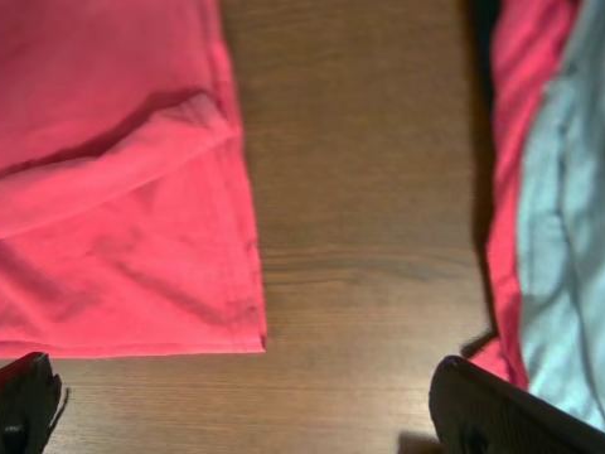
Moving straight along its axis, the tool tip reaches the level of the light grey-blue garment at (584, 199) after 128 mm.
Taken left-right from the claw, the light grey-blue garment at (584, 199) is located 177 mm right.
